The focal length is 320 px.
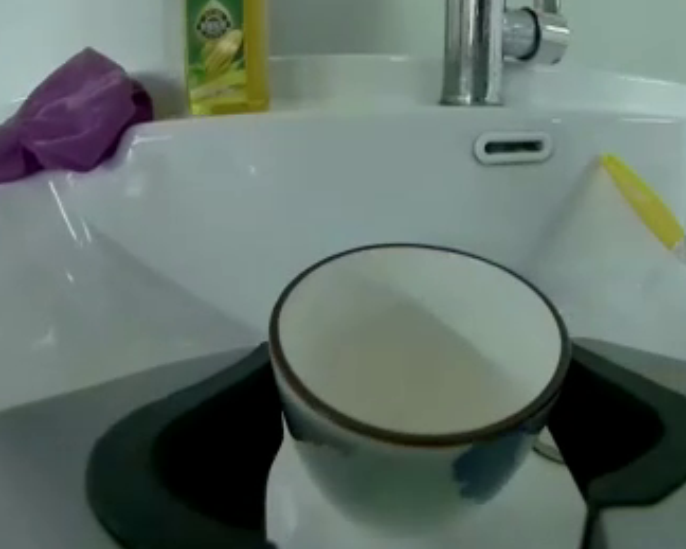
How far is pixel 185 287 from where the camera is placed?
176mm

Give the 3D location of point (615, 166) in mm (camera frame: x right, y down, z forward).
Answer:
(178, -63, 154)

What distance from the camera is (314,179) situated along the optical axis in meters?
0.16

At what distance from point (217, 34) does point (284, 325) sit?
0.16m

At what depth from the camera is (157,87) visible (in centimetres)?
20.0

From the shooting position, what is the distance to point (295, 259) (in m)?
0.17

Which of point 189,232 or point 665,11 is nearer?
point 189,232

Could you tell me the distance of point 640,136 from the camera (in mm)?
151

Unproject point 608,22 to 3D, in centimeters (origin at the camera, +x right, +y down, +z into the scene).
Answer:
(33.3, -31.0, 23.3)

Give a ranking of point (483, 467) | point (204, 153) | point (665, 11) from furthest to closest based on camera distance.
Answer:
1. point (665, 11)
2. point (204, 153)
3. point (483, 467)

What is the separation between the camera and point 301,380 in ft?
0.29

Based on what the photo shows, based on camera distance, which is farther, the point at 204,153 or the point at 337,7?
the point at 337,7

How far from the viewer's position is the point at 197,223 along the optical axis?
0.526ft

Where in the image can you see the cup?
[420, 359]

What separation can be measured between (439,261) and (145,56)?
0.30m

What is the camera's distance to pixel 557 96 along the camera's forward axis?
0.21m

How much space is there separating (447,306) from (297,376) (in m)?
0.05
